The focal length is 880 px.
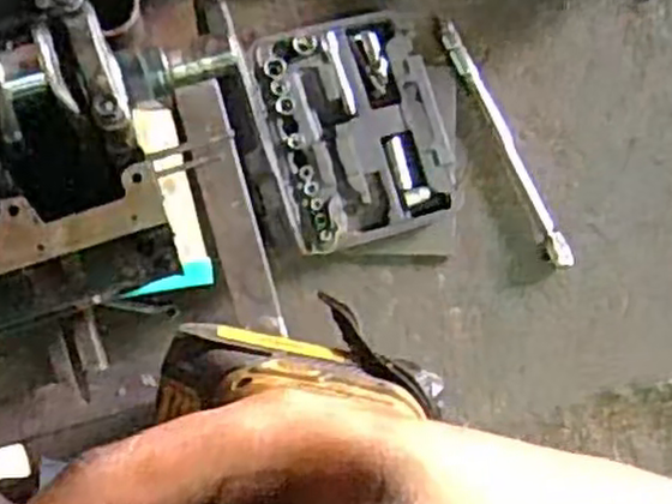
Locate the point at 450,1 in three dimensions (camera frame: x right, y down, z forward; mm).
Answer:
(182, -394, 1407)

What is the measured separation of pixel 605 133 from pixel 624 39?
0.573ft

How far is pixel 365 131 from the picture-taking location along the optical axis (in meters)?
1.32

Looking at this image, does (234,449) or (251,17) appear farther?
(251,17)

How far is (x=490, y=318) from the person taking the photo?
137.9cm

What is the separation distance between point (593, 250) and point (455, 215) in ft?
0.80

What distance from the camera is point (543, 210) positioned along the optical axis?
1.40 meters

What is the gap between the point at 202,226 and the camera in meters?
1.01

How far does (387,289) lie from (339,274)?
0.08 metres

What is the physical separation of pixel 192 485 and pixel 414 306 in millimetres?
1175

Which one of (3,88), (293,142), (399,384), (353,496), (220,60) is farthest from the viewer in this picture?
(293,142)

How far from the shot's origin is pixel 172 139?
1.00 metres

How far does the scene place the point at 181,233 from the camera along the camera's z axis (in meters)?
0.99

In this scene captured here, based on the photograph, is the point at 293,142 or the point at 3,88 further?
the point at 293,142

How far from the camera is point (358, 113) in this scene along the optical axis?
132.5 cm

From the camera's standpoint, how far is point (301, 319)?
1.34m

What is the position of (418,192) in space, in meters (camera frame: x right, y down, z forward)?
(0.124, -0.088, 1.324)

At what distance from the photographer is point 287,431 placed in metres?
0.20

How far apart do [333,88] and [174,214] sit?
0.42 meters

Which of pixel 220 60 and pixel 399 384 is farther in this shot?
pixel 220 60

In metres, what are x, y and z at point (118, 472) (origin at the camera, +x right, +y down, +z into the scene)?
(-0.047, 0.047, 0.192)

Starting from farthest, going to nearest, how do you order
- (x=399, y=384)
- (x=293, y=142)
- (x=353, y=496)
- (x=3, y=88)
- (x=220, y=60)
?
(x=293, y=142), (x=220, y=60), (x=3, y=88), (x=399, y=384), (x=353, y=496)

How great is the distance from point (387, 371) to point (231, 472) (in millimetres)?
177
